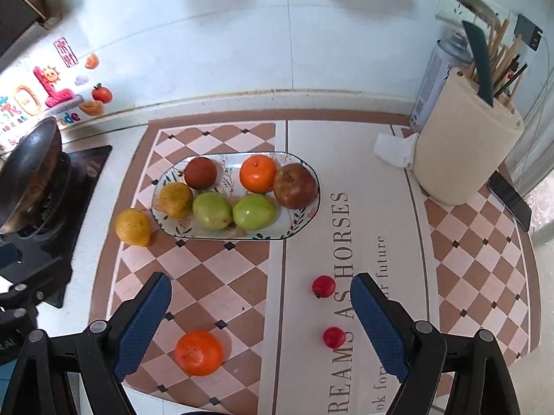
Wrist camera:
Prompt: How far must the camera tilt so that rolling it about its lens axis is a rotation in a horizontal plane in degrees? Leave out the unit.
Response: 28

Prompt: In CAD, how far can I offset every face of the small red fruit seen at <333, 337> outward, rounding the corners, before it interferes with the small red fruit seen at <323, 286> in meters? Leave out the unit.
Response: 0.042

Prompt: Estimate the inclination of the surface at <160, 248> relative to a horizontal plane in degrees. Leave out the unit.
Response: 0

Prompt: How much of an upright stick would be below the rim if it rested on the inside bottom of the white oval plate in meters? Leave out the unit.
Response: 0.020

